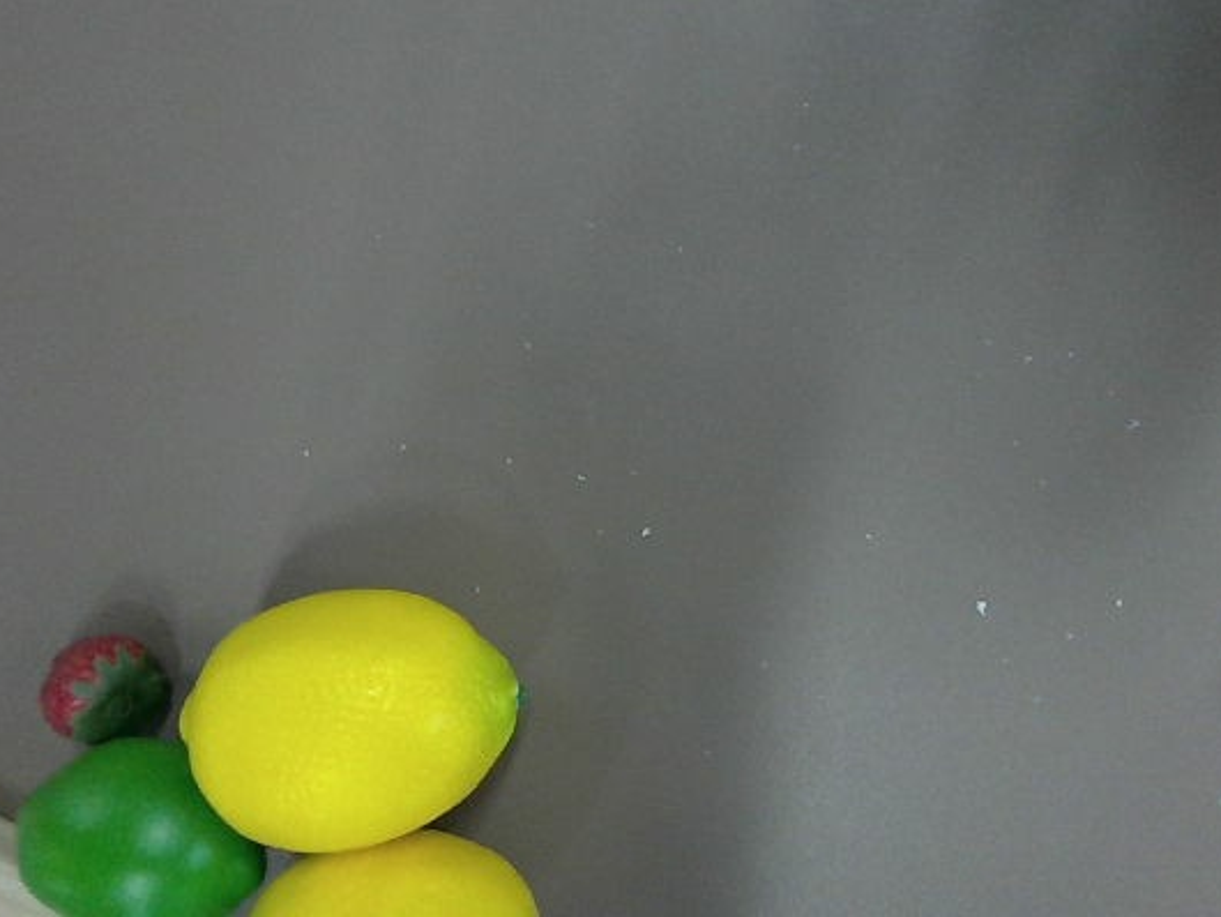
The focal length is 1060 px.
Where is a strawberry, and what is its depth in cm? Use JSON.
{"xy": [107, 687], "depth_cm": 30.9}
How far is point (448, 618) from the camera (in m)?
0.29
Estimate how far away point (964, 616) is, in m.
0.30
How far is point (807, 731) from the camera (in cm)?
30.8
